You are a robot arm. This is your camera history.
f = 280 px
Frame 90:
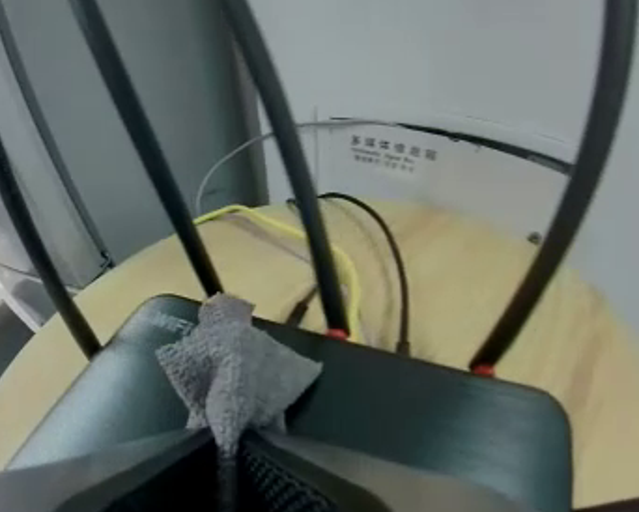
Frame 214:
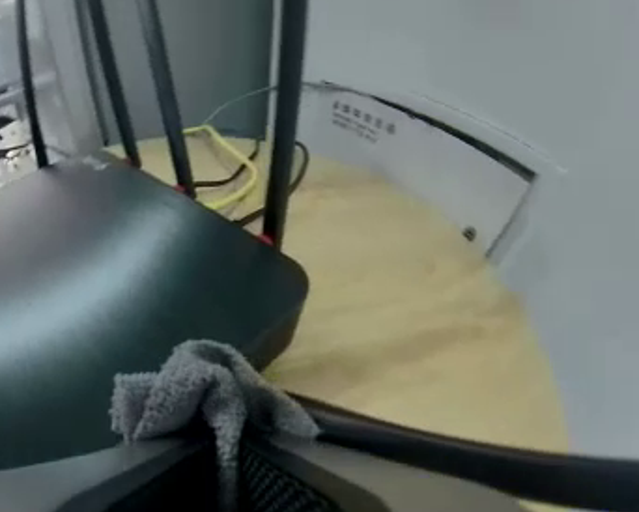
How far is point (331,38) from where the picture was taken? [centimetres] 34.8
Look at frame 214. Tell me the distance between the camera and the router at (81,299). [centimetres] 8.8
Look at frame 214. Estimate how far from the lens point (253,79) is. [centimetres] 58.2
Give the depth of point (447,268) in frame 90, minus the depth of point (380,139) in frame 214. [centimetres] -9.0
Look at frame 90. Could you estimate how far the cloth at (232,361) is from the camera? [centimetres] 9.9
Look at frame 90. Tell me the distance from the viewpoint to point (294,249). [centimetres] 27.5
